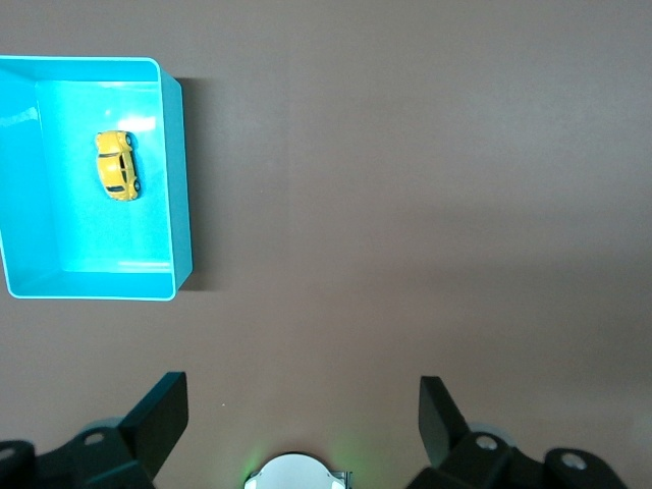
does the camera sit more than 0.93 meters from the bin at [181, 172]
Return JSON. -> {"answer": false}
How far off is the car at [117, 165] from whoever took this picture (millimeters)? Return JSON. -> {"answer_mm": 579}
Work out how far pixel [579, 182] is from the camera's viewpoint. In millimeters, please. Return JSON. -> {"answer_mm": 620}
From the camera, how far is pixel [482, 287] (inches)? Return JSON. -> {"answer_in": 26.0}
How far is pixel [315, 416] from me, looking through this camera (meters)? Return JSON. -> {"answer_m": 0.717}
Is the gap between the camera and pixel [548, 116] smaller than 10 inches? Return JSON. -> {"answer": false}
